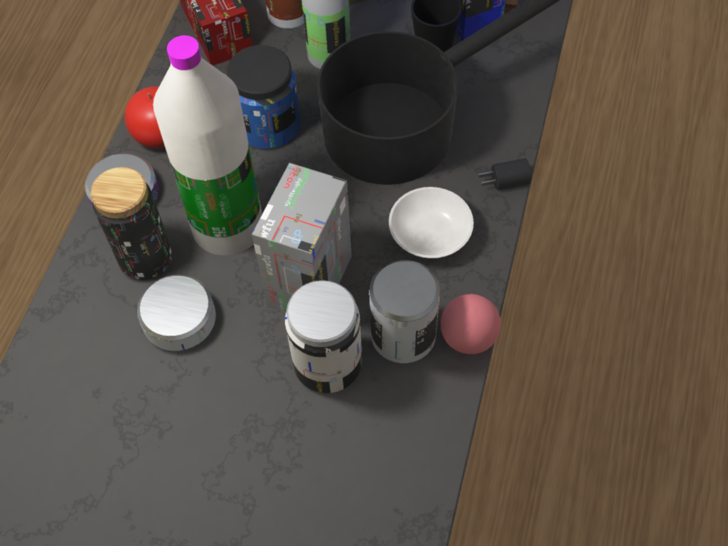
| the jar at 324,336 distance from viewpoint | 100.8 cm. |
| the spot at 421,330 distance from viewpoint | 106.8 cm. |
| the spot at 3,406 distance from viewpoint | 111.6 cm. |
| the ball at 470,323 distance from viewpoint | 108.4 cm. |
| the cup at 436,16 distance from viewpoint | 134.8 cm. |
